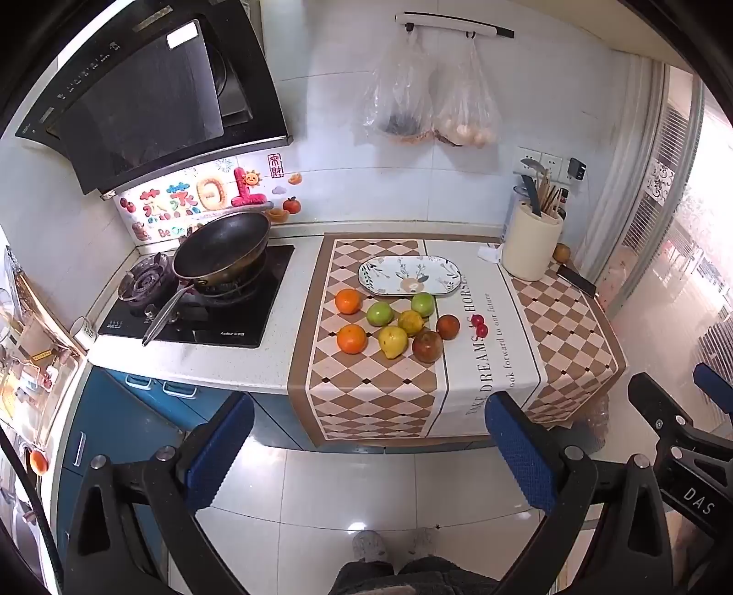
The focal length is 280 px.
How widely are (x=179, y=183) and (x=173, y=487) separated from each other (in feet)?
3.48

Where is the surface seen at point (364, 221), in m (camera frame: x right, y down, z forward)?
(-0.014, -0.296, 0.899)

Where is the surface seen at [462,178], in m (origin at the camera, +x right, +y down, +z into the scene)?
(0.288, -0.409, 0.767)

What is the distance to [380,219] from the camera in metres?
0.90

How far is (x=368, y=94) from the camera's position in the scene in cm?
51.5

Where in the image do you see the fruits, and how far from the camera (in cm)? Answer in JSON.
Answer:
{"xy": [393, 343], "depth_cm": 57.2}

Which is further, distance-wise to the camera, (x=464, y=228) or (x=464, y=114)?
(x=464, y=228)

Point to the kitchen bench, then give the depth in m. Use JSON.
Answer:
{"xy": [257, 366], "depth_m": 0.590}

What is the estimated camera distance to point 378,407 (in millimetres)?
588

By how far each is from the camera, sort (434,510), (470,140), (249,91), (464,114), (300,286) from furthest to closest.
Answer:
(434,510)
(300,286)
(470,140)
(464,114)
(249,91)

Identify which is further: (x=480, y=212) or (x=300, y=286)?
(x=480, y=212)

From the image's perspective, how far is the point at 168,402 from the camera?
77.8 centimetres

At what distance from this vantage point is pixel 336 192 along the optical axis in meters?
0.82

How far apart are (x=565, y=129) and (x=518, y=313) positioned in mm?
615

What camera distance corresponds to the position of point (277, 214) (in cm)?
88.1

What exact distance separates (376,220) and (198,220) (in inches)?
26.33

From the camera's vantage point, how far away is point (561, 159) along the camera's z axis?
65.1cm

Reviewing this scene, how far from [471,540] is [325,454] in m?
0.79

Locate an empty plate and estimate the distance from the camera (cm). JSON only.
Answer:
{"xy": [410, 276], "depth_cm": 76.3}

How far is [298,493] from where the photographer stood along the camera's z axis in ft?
3.40
